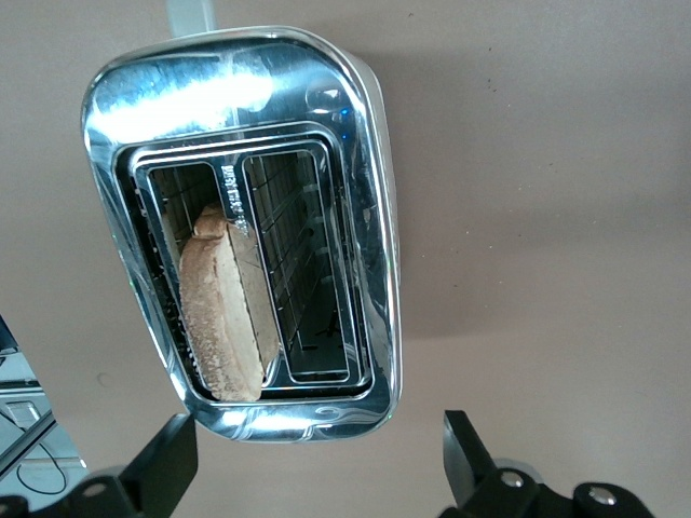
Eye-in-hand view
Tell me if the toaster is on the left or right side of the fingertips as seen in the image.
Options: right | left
left
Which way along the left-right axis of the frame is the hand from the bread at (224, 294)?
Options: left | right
right
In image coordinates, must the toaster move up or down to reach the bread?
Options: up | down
down
